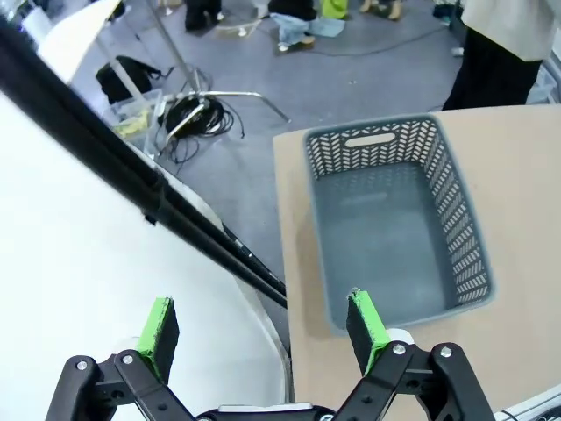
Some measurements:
1. ok so the surface at (523, 46) and the surface at (322, 55), which one is further away from the camera in this shot
The surface at (322, 55) lies farther out.
2. Please tell me whether the surface at (412, 253) or the surface at (468, 236) is farther from the camera.
The surface at (412, 253) is deeper.
3. Tell me the distance from the viewpoint to the surface at (263, 56).
Looks like 2.05 m.
4. depth of the surface at (254, 137)
About 1.75 m from the camera.
